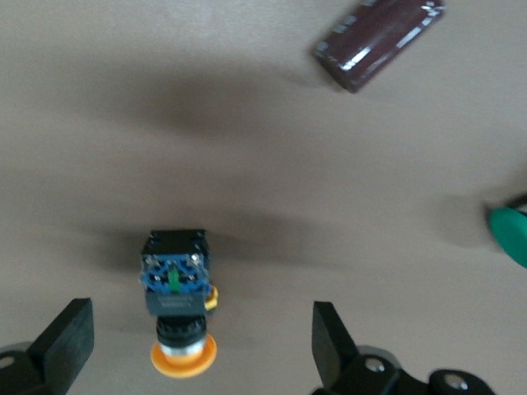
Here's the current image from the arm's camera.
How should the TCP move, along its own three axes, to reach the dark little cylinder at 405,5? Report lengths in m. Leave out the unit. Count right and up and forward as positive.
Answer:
(0.086, 0.132, 0.010)
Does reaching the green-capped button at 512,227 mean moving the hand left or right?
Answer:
right
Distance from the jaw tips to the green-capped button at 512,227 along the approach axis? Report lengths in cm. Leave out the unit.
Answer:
3.9
